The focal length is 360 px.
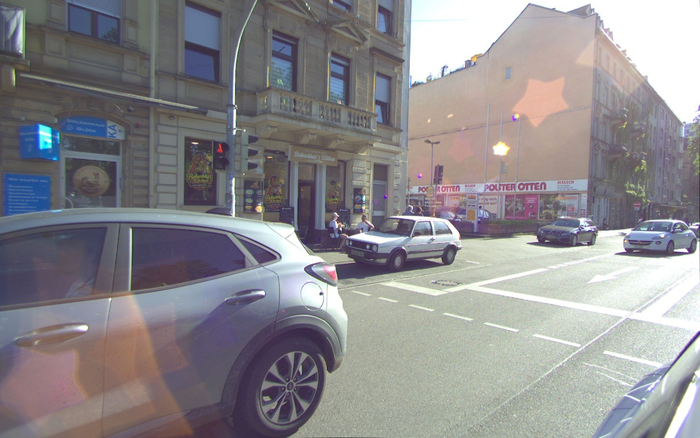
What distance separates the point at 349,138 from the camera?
13532 mm

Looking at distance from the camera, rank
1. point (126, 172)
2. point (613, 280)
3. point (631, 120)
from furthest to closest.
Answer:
point (631, 120) > point (126, 172) > point (613, 280)

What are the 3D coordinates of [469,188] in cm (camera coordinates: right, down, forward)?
(1499, -303, 4388)

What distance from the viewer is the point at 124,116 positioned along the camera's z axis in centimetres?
908

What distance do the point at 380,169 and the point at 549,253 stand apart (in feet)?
25.0

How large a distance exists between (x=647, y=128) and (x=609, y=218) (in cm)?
1813

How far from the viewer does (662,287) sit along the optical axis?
7928 mm

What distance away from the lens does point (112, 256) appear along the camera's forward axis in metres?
2.22

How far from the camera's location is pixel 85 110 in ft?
28.4

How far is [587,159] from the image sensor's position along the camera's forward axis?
3328 cm

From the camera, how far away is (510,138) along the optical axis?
130 ft

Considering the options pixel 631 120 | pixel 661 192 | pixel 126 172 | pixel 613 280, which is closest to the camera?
pixel 613 280

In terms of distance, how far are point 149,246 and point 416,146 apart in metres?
51.1

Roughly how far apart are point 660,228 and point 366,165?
531 inches

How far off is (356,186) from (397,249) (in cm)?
488

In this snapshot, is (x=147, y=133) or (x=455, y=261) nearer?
(x=147, y=133)

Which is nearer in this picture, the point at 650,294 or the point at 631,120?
the point at 650,294

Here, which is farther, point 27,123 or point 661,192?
point 661,192

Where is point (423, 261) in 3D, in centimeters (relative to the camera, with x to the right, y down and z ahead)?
(241, 138, 1120)

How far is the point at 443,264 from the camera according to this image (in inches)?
425

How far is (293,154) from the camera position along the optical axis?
12.0m

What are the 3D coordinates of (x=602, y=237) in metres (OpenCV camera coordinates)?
(17.56, 1.50, 24.66)

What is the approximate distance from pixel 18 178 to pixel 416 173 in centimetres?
4681
